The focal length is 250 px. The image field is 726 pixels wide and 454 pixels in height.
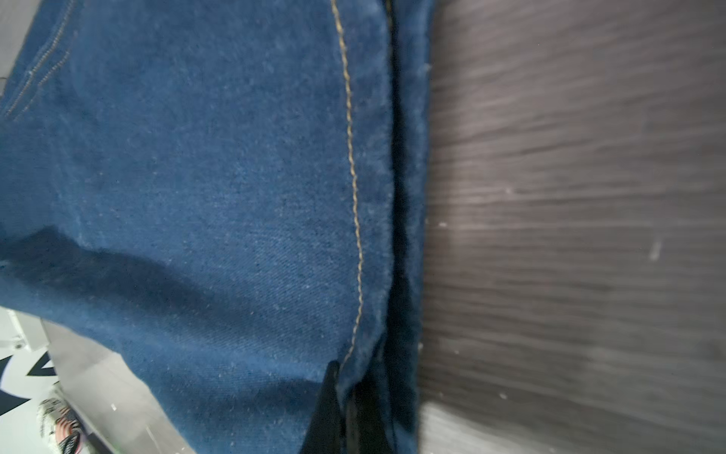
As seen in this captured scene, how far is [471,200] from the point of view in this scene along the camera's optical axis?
0.068 m

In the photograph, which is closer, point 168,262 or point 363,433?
point 363,433

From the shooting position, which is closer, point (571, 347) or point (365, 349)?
point (571, 347)

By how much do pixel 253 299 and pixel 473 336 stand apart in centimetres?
8.2

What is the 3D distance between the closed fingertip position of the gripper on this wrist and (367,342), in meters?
0.017

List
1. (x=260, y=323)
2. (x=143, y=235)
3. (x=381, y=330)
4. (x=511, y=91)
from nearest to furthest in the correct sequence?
(x=511, y=91) < (x=381, y=330) < (x=260, y=323) < (x=143, y=235)

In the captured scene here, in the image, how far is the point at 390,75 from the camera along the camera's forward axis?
0.209 ft

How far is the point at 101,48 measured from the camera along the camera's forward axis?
0.113m

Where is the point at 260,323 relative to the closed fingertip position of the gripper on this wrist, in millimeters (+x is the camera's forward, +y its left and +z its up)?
(12, 39, 14)

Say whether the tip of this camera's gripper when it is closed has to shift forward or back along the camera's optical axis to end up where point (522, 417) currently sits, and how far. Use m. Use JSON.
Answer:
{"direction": "back", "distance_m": 0.019}

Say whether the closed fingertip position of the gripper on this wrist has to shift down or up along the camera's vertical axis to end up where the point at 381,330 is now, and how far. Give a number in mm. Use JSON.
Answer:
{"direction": "up", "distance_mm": 19}

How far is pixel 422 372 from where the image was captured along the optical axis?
0.090 meters

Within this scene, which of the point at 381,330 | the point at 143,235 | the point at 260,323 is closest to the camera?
the point at 381,330

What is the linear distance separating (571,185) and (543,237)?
12 mm

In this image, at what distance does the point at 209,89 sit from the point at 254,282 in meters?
0.066

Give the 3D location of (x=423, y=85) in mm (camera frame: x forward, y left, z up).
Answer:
(64, -18, 34)

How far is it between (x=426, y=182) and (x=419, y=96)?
0.021 m

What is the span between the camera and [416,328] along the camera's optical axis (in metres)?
0.084

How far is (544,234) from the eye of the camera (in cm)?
6.2

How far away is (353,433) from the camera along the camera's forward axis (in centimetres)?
6.6

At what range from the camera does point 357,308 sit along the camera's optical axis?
0.090 m

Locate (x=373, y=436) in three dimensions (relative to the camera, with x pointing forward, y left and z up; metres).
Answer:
(0.065, -0.006, -0.049)

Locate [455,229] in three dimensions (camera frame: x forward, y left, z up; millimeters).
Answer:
(72, -30, 0)

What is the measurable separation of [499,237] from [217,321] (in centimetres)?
11.5

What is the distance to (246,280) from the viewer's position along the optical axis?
0.103m

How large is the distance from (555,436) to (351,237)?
79 millimetres

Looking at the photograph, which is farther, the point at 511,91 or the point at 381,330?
the point at 381,330
